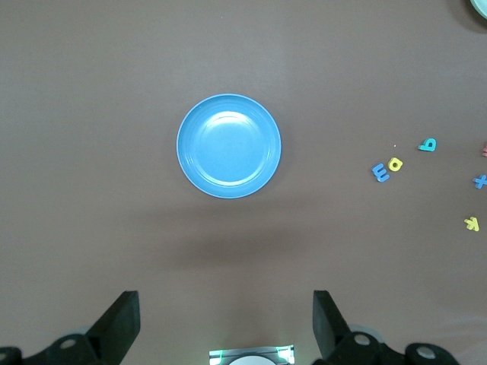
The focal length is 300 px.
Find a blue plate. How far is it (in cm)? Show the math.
Position in the image: (229, 138)
Edge pixels: (176, 146), (280, 146)
Size in the image = 280 - 176 = 104 px
Real size: about 19.6 cm
Depth = focal length * real size / size in the image = 300 * 19.6 / 104 = 56.5 cm
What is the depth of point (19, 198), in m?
0.58
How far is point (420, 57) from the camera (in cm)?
56.8
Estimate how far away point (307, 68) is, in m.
0.56
